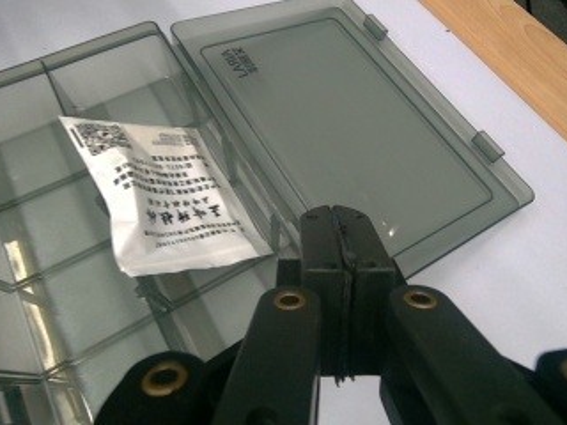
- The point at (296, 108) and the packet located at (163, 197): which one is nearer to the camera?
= packet located at (163, 197)
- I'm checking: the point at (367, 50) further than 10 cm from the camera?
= yes
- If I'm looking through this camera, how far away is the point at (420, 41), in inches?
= 10.9
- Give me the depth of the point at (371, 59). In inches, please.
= 10.6
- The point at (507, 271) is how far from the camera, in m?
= 0.206
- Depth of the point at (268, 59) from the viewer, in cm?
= 26.7
